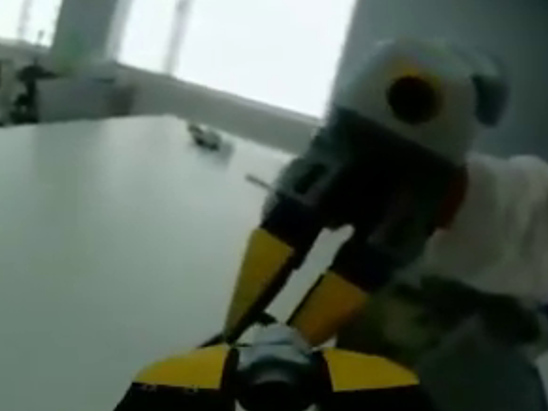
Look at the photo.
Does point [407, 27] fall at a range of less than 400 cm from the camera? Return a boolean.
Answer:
true
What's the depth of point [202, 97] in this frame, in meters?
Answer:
roughly 2.528 m
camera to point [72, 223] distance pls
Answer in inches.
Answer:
roughly 27.7 in
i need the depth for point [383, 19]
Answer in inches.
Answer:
roughly 81.1 in
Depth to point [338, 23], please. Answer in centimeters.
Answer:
roughly 219.1 cm
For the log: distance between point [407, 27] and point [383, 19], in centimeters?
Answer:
roughly 15.0 cm
